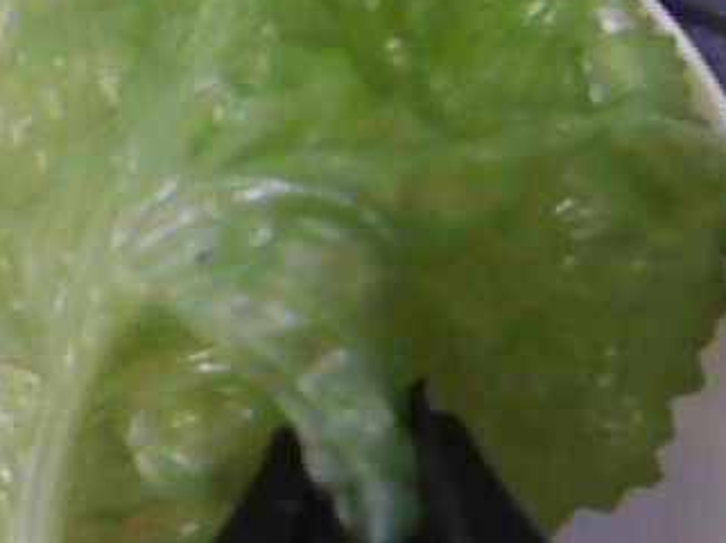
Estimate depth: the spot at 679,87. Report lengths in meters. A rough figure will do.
The spot at 679,87 sits about 0.14 m away.
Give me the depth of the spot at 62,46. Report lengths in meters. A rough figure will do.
0.14 m, roughly.
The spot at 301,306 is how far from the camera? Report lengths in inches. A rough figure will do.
4 in from the camera.
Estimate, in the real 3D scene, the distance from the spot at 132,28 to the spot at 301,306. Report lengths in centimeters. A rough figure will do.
Looks like 5 cm.
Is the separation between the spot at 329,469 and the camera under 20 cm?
yep
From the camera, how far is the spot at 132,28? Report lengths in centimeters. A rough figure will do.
14 cm, roughly.
